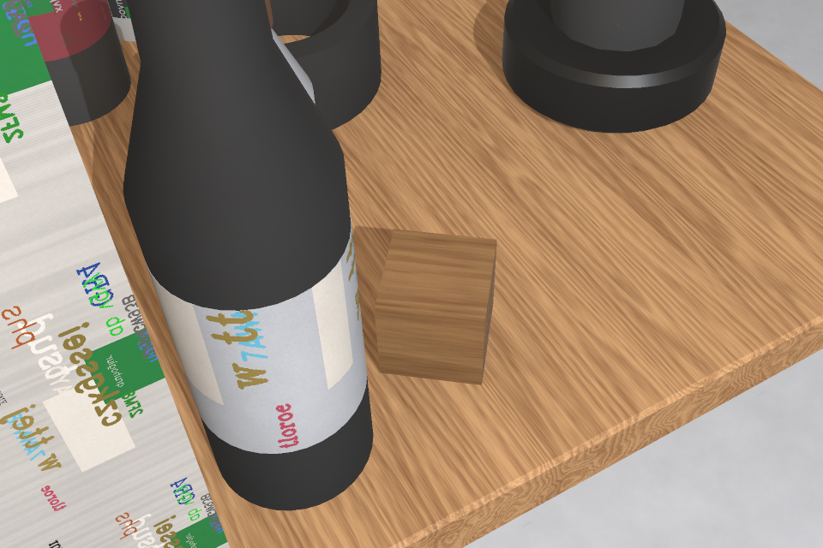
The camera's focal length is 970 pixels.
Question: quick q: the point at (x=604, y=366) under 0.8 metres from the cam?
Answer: Yep

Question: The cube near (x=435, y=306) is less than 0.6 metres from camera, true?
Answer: Yep

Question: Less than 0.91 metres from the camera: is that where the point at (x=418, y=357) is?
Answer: Yep

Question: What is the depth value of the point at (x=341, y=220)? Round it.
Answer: Somewhere near 0.26 metres.

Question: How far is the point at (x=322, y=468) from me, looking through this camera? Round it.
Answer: Close to 0.33 metres.

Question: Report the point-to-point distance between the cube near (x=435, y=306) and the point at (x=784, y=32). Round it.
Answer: Somewhere around 1.42 metres.

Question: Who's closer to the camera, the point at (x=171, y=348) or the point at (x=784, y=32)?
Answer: The point at (x=171, y=348), I think.

